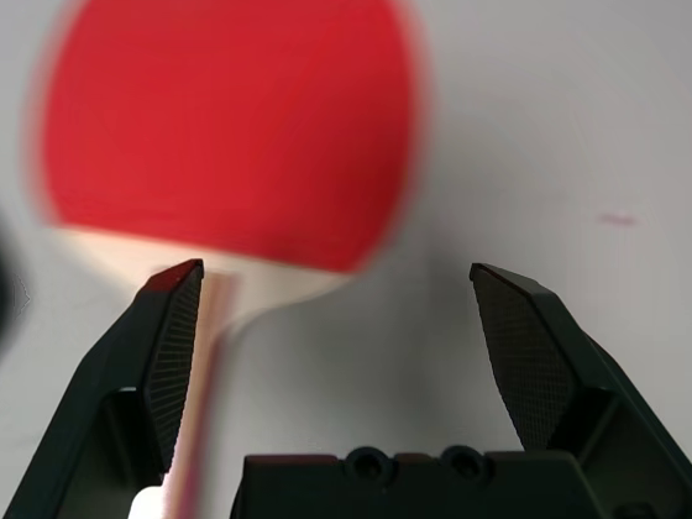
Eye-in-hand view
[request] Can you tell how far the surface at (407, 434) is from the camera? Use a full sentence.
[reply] The surface at (407, 434) is at a depth of 21.6 cm.
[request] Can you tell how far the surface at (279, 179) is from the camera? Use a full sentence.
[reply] The surface at (279, 179) is at a depth of 21.9 cm.
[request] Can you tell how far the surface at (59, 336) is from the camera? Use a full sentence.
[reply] The surface at (59, 336) is at a depth of 20.4 cm.
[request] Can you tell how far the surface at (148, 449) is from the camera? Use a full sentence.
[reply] The surface at (148, 449) is at a depth of 8.6 cm.
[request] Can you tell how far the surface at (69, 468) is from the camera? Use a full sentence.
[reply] The surface at (69, 468) is at a depth of 6.5 cm.
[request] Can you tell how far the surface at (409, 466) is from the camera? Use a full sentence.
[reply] The surface at (409, 466) is at a depth of 6.4 cm.
